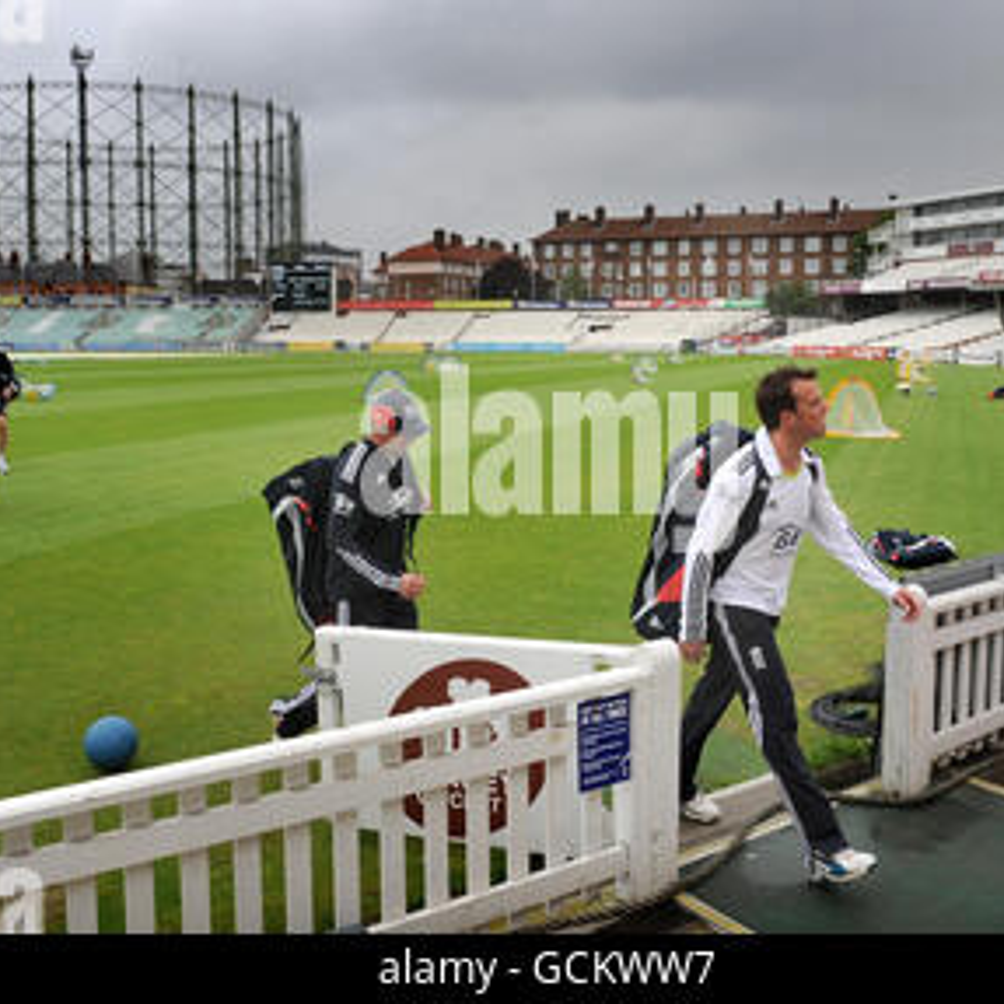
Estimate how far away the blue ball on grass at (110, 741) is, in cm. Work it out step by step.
Endpoints: (110, 714), (110, 774)
Actual size ≈ 29.9 cm
Size in pixels = 774 − 714 = 60 px
Focal length ≈ 1200 px
Depth = focal length × actual size / size in pixels = 1200 × 29.9 / 60 = 598.0 cm
